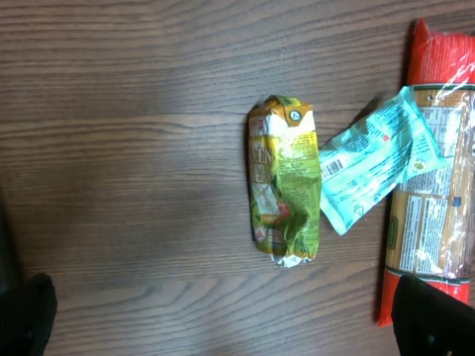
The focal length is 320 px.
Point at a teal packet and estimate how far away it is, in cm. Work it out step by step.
Pixel: (383, 151)
Edges: (351, 126), (393, 188)
Size in the image = √((393 - 351)² + (188 - 126)²) = 75 px
Physical size ≈ 6.8 cm
Distance from the camera = focal length · physical size / size in the image = 320 · 6.8 / 75 = 29.0 cm
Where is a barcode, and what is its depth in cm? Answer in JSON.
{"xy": [331, 169], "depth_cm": 29.8}
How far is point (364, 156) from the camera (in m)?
0.295
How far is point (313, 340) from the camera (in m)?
0.345
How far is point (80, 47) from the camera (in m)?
0.275
